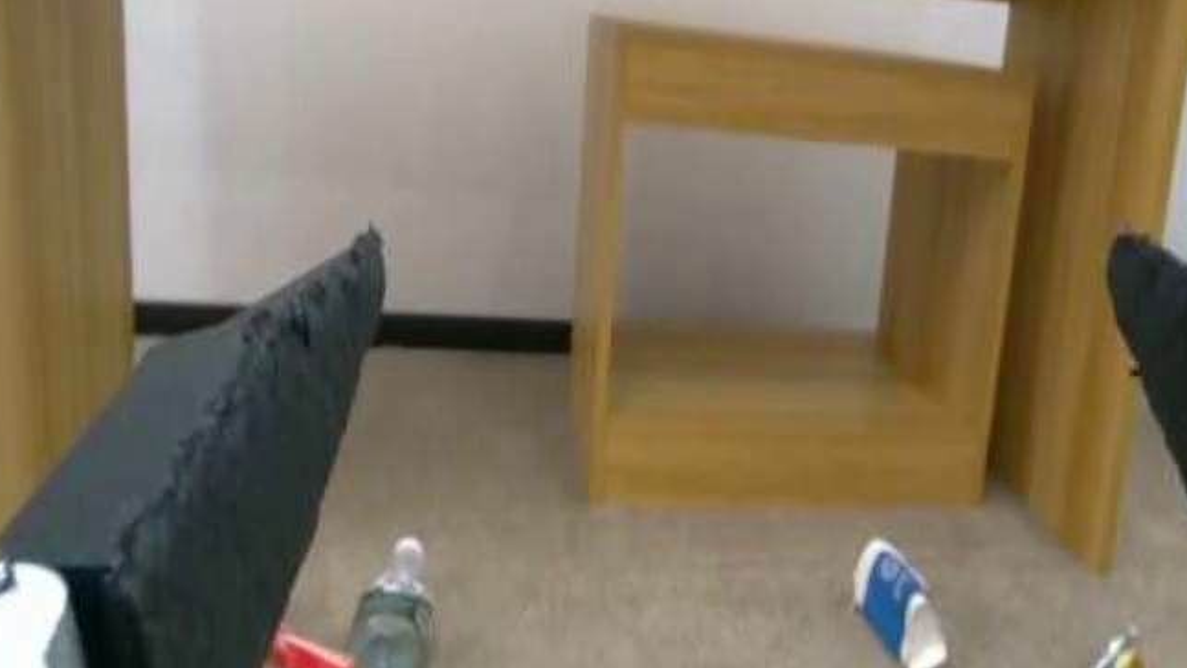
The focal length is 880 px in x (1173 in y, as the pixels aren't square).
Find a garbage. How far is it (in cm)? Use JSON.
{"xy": [894, 606], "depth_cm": 95.8}
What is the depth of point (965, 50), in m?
1.69
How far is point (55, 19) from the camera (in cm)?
99.0
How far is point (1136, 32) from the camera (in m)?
1.12
